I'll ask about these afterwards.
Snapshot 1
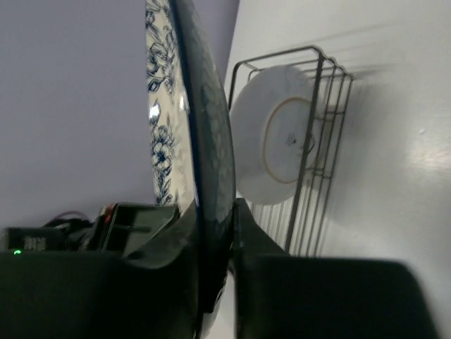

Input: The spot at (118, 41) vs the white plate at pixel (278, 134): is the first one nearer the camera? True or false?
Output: False.
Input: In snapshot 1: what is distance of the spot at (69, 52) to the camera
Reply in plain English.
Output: The range from the camera to the spot at (69, 52) is 703 mm.
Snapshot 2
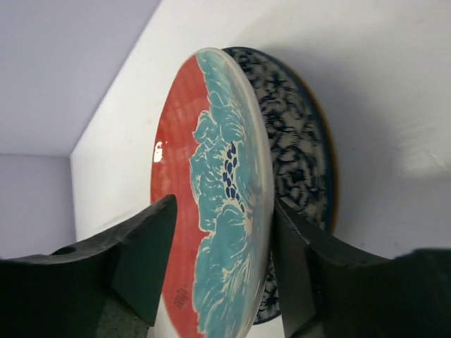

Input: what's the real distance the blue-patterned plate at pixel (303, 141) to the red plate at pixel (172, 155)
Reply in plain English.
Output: In the real scene, the blue-patterned plate at pixel (303, 141) and the red plate at pixel (172, 155) are separated by 130 mm, point to point.
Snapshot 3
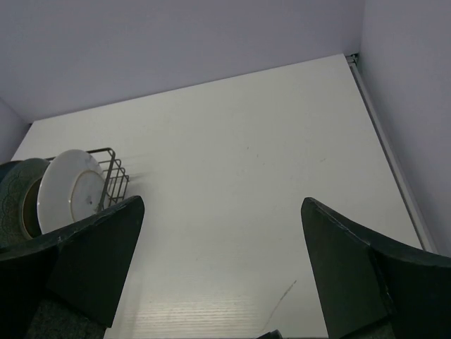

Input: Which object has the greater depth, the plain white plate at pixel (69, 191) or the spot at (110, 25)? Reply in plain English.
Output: Of the two, the plain white plate at pixel (69, 191) and the spot at (110, 25), the farther is the spot at (110, 25).
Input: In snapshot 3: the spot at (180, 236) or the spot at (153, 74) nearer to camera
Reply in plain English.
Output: Between the spot at (180, 236) and the spot at (153, 74), the one closer to the camera is the spot at (180, 236).
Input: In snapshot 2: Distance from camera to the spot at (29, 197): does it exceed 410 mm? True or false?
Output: True.
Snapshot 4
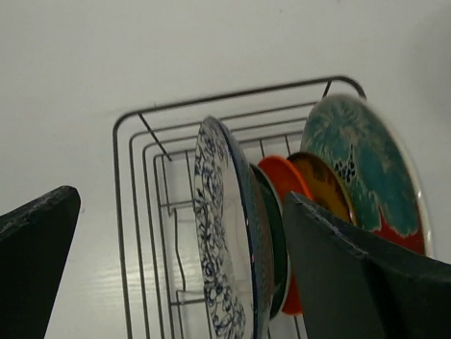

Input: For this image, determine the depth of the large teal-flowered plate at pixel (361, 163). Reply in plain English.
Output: Measured from the camera, the large teal-flowered plate at pixel (361, 163) is 327 mm away.
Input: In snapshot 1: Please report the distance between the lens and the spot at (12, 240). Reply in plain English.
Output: The distance between the lens and the spot at (12, 240) is 280 mm.
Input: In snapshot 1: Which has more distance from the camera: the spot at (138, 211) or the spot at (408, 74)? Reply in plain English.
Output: Measured from the camera, the farther of the spot at (408, 74) and the spot at (138, 211) is the spot at (408, 74).
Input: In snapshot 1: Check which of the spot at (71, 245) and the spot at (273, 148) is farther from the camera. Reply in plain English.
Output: As for the spot at (71, 245) and the spot at (273, 148), the farther away is the spot at (273, 148).
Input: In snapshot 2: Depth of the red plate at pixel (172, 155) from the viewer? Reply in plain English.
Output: In camera coordinates, the red plate at pixel (172, 155) has a depth of 247 mm.
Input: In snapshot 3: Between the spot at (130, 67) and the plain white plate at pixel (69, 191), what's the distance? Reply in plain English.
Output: The Euclidean distance from the spot at (130, 67) to the plain white plate at pixel (69, 191) measures 489 mm.
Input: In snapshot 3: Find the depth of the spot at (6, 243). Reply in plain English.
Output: The camera sees the spot at (6, 243) at a depth of 496 mm.
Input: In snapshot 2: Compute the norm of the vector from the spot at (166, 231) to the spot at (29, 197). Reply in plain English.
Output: As the crow flies, the spot at (166, 231) to the spot at (29, 197) is 889 mm.
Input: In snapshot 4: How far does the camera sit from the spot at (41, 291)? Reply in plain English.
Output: The picture puts the spot at (41, 291) at a depth of 113 mm.
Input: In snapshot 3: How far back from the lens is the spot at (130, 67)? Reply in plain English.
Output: The distance between the lens and the spot at (130, 67) is 843 mm.
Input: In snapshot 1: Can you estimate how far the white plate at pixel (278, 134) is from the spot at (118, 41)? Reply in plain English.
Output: The segment joining the spot at (118, 41) and the white plate at pixel (278, 134) has a length of 606 mm.
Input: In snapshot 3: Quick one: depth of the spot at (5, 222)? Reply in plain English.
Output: The spot at (5, 222) appears at a camera distance of 494 mm.
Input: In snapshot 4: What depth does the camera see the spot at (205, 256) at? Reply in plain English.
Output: Measured from the camera, the spot at (205, 256) is 432 mm away.
